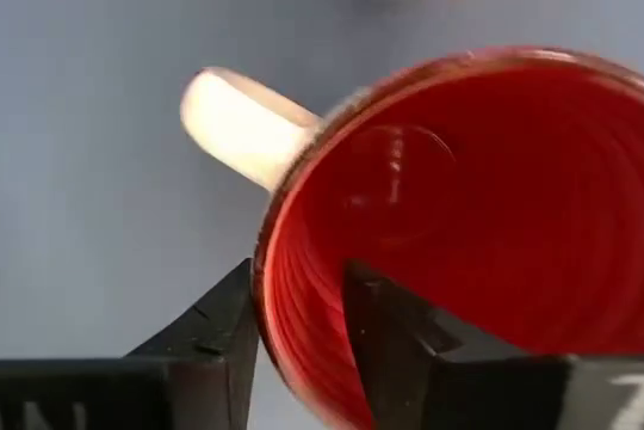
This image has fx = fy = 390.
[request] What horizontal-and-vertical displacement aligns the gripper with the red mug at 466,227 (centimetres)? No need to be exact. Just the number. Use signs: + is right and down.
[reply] 6, -1
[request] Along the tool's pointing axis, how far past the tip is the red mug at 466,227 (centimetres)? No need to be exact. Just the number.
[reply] 3
